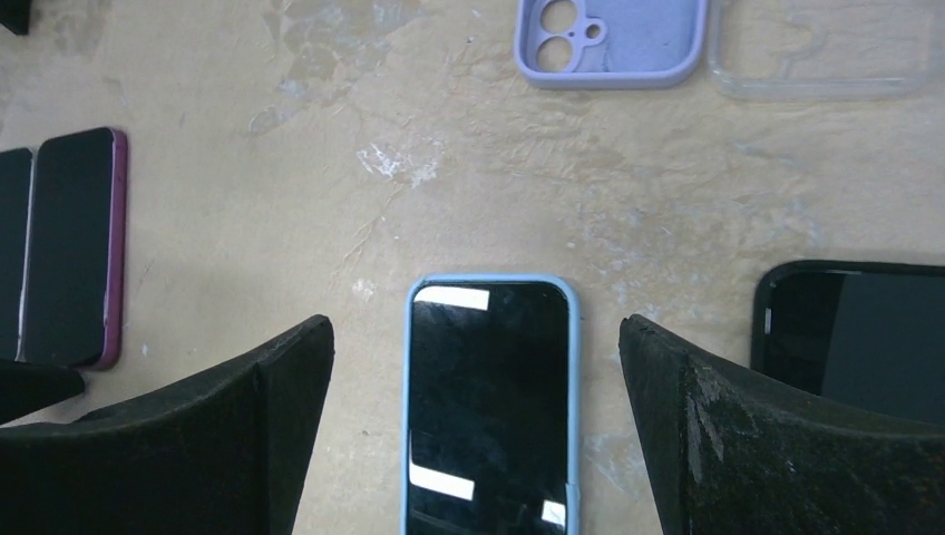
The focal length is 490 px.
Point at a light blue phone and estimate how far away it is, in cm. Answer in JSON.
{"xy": [490, 459], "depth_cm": 19.7}
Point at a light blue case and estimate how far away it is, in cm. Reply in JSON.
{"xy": [637, 52], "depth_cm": 19.8}
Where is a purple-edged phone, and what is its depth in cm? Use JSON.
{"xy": [77, 201], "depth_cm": 29.4}
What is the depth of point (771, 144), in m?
0.184
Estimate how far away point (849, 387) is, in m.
0.161
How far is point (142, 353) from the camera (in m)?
0.279
